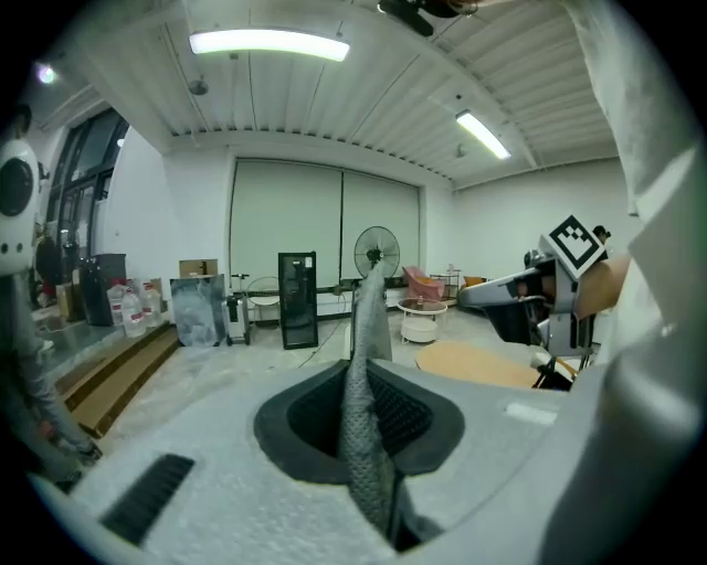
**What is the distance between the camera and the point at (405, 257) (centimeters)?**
333.3 centimeters.

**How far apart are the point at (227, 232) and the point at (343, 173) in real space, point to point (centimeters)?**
213.4 centimeters.

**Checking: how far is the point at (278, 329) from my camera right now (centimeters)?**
219.6 centimeters.

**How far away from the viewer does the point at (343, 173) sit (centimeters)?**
268.6 centimeters.

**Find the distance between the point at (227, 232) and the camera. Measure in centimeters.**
203.0 centimeters.

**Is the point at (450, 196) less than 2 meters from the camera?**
No.

